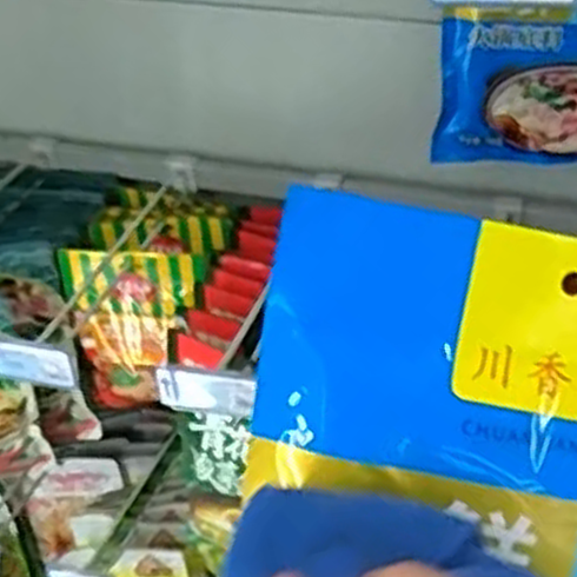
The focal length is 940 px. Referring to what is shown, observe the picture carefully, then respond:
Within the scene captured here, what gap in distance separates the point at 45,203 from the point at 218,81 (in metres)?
0.249

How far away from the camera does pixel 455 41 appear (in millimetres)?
858

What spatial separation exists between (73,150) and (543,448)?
95.5 cm

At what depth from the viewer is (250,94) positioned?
44.17 inches

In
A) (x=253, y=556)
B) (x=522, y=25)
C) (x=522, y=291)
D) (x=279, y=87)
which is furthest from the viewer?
(x=279, y=87)

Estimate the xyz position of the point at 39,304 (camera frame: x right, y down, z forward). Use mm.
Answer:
(-275, 18, 1052)

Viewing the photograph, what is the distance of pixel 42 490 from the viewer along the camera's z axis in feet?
4.173

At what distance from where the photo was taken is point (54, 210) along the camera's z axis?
111.2 cm

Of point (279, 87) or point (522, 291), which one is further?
point (279, 87)

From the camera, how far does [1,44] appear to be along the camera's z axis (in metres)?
1.205

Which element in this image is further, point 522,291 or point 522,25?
point 522,25

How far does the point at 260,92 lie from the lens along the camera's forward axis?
1.112 metres

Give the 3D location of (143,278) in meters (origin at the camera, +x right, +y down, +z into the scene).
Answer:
(-0.155, -0.011, 1.016)

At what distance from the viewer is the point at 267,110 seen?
1.122m

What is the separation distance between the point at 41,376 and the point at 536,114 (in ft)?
1.693

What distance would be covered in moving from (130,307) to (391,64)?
0.392 m

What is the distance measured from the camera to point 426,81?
103.6 centimetres

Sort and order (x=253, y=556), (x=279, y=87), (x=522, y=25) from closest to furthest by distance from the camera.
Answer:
1. (x=253, y=556)
2. (x=522, y=25)
3. (x=279, y=87)

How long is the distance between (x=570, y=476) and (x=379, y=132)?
825 mm

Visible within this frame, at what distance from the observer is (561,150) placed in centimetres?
91.1

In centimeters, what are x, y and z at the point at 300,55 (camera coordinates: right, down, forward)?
(1.4, -26.1, 106.5)

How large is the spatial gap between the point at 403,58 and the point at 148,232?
13.23 inches
